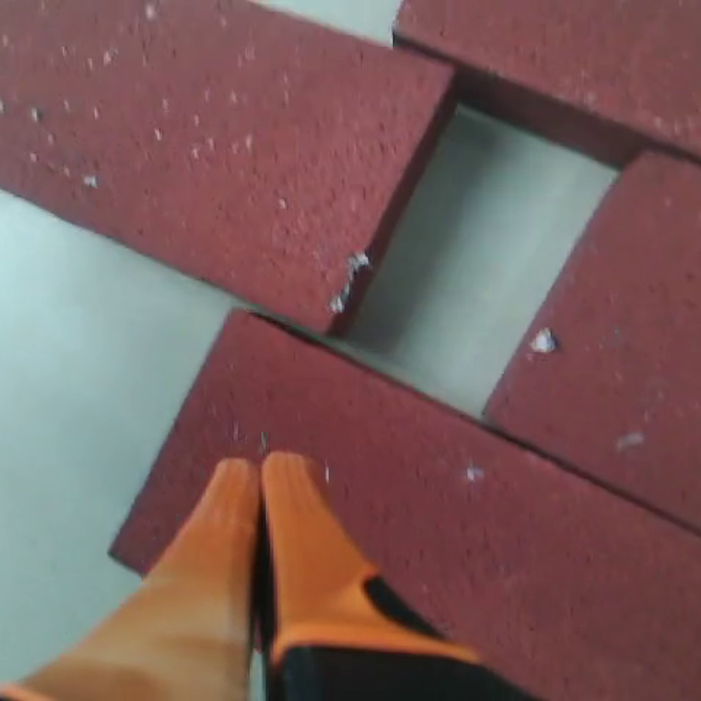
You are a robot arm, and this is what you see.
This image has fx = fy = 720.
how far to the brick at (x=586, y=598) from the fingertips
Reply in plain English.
The separation between the fingertips and the brick at (x=586, y=598) measures 190 millimetres.

